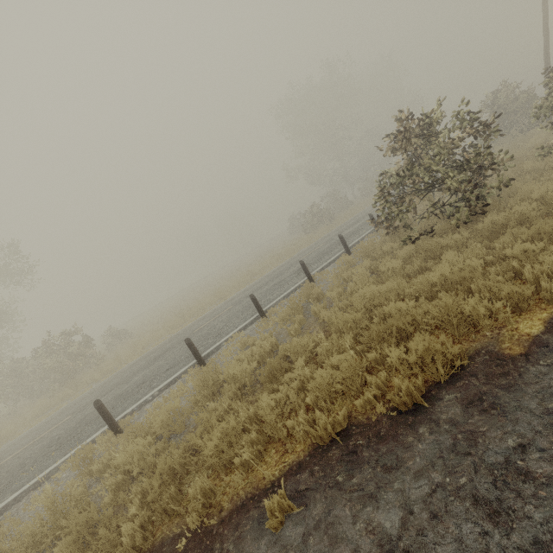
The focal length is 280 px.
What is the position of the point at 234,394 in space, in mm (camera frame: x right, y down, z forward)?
(-870, 2449, 5742)

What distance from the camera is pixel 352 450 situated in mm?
3510

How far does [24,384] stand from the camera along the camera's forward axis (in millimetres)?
17719

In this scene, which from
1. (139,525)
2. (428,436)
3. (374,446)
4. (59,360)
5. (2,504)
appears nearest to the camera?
(428,436)

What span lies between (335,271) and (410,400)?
761 centimetres

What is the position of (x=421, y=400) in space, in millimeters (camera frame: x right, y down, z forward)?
(1869, 1601, 3570)

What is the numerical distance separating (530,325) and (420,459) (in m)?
2.53

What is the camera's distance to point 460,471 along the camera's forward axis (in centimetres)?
273

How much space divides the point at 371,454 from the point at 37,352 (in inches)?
813

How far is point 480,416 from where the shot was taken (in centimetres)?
310

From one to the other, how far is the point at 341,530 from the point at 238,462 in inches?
69.0

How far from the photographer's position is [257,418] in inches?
191

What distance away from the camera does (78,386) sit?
15.9 metres

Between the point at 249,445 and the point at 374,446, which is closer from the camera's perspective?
the point at 374,446

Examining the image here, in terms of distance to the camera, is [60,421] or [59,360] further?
[59,360]

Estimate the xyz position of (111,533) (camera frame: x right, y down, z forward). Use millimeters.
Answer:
(-2315, 3597, 3869)

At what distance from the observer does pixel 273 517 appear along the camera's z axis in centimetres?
318

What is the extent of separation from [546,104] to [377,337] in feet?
34.5

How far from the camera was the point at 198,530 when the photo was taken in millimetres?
3551

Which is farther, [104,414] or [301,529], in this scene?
[104,414]

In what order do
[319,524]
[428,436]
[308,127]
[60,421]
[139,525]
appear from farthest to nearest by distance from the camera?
[308,127] → [60,421] → [139,525] → [428,436] → [319,524]

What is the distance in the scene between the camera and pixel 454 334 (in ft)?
14.3
